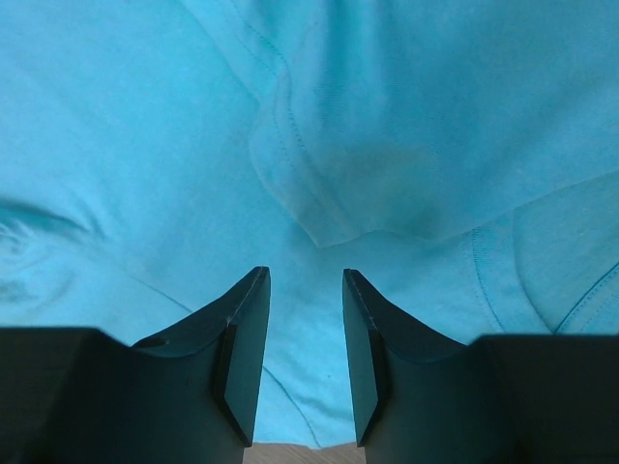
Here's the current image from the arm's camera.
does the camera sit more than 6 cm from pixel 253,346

Yes

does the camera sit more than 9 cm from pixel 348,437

Yes

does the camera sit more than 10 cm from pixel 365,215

Yes

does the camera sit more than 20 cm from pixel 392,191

No

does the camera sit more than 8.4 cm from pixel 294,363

Yes

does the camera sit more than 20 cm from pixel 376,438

No

